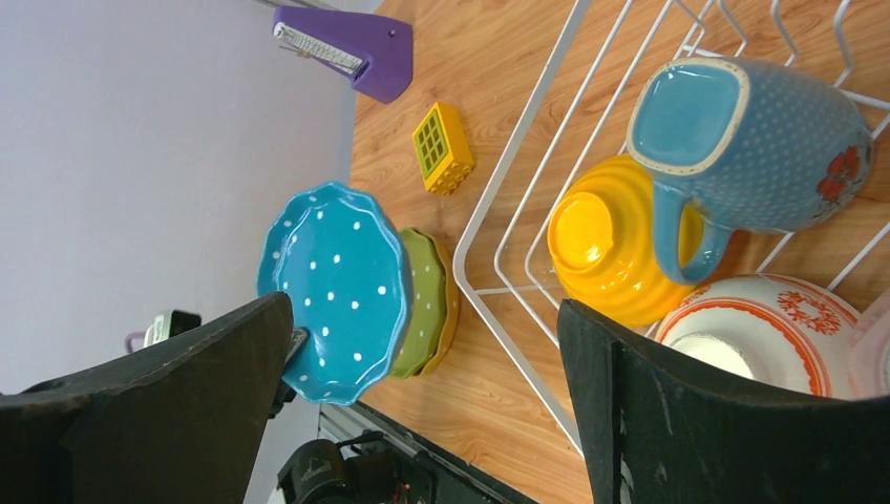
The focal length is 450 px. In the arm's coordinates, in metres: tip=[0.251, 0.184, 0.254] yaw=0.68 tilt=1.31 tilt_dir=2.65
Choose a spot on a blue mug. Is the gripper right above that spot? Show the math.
Blue mug: at (749, 137)
Where the gripper would land: (688, 320)
Gap right in the image ≈ 0.061 m
Gap up in the image ≈ 0.068 m
Image right, in the arm's axes = (cos(yaw), sin(yaw)) = (cos(0.68), sin(0.68)) = (0.778, 0.629)
Image up, in the arm's axes = (-sin(yaw), cos(yaw)) = (-0.629, 0.778)
Move = gap right · image right + gap up · image up = 0.061 · (0.778, 0.629) + 0.068 · (-0.629, 0.778) = (0.005, 0.091) m
Goal = tip + move = (0.251, 0.184) + (0.005, 0.091) = (0.256, 0.275) m
Length of the move = √(0.005² + 0.091²) = 0.091 m
Lined up (within 0.02 m)? 0.091 ≥ 0.02, so no
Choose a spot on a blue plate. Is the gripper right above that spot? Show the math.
Blue plate: at (335, 256)
Where the gripper would land: (688, 320)
Gap right in the image ≈ -0.258 m
Gap up in the image ≈ 0.069 m
Image right, in the arm's axes = (cos(yaw), sin(yaw)) = (cos(0.68), sin(0.68)) = (0.778, 0.629)
Image up, in the arm's axes = (-sin(yaw), cos(yaw)) = (-0.629, 0.778)
Move = gap right · image right + gap up · image up = -0.258 · (0.778, 0.629) + 0.069 · (-0.629, 0.778) = (-0.244, -0.109) m
Goal = tip + move = (0.251, 0.184) + (-0.244, -0.109) = (0.007, 0.075) m
Length of the move = √((-0.244)² + (-0.109)²) = 0.267 m
Lined up (within 0.02 m)? 0.267 ≥ 0.02, so no
